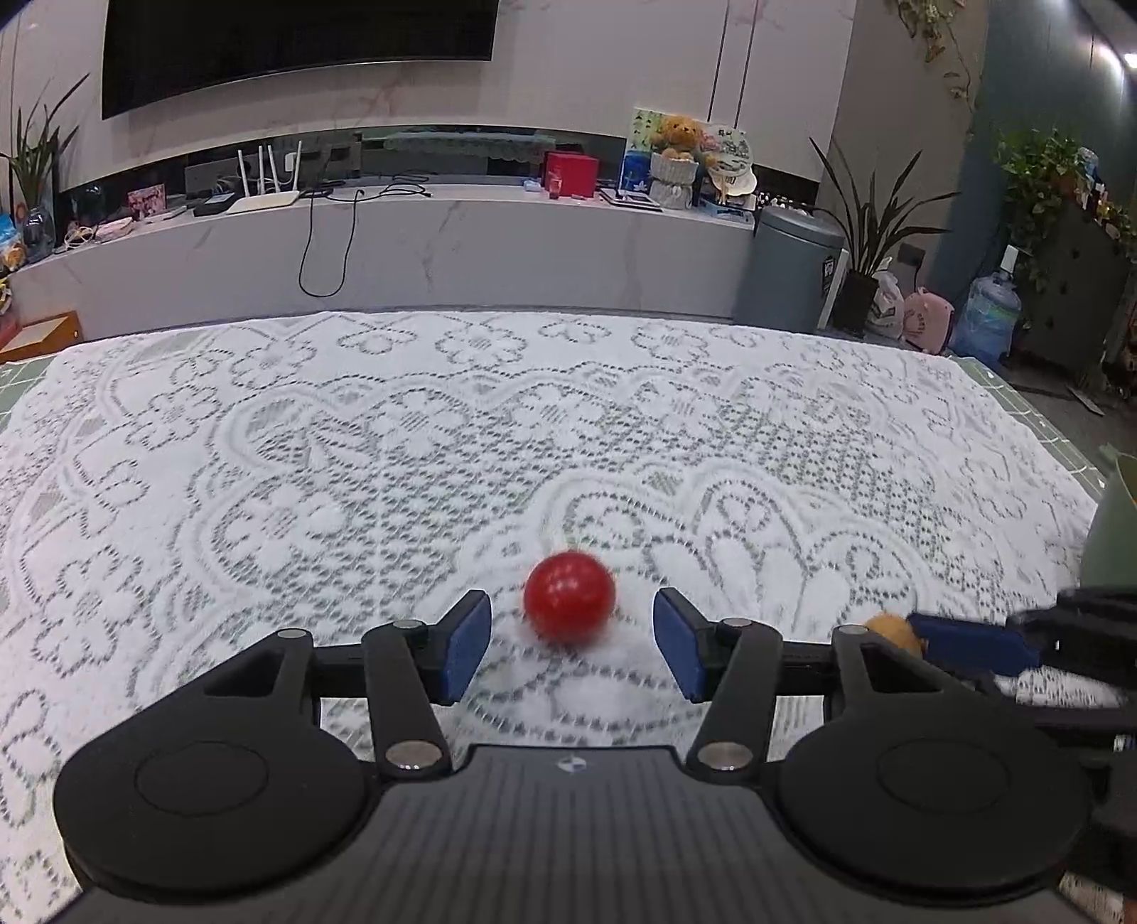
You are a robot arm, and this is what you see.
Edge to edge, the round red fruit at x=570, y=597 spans 3 cm.
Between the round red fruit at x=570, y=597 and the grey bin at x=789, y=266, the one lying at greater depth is the grey bin.
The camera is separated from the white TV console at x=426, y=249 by 127 cm.
